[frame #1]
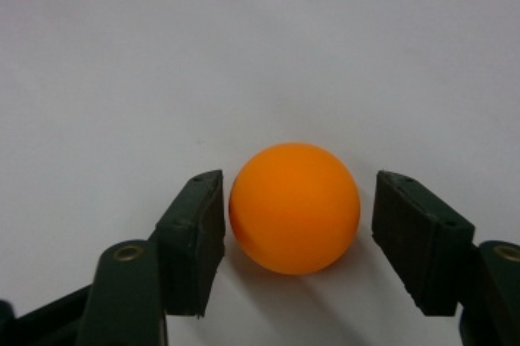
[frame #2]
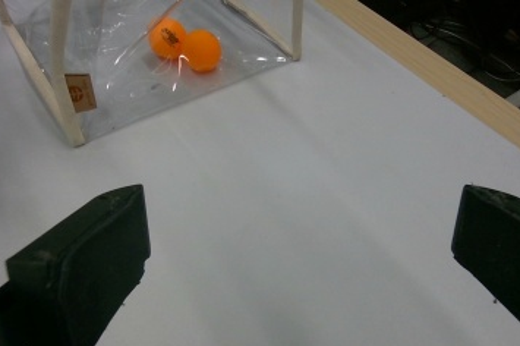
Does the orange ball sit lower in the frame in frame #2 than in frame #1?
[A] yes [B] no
B
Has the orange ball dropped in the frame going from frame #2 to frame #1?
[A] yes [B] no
A
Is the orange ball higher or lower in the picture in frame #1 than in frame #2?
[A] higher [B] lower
B
